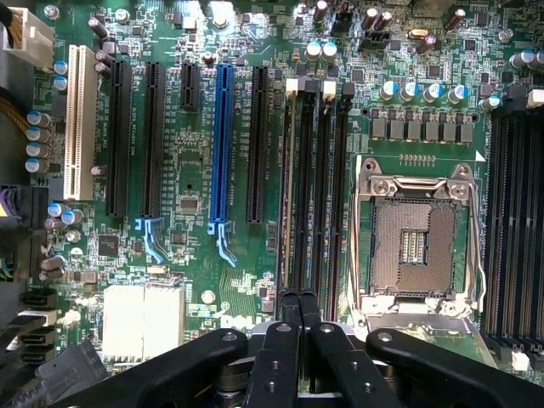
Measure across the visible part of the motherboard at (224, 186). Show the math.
True size ≈ 26.1 cm
Edges: (47, 186), (487, 186)
Size in pixels = 487 - 47 = 440 px
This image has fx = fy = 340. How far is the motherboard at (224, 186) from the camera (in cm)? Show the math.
Depth = focal length · true size / size in pixels = 340 · 26.1 / 440 = 20.2 cm
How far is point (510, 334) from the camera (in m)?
0.197
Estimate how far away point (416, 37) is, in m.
0.197
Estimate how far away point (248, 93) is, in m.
0.198
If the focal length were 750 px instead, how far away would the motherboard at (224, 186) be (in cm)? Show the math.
Depth = focal length · true size / size in pixels = 750 · 26.1 / 440 = 44.5 cm
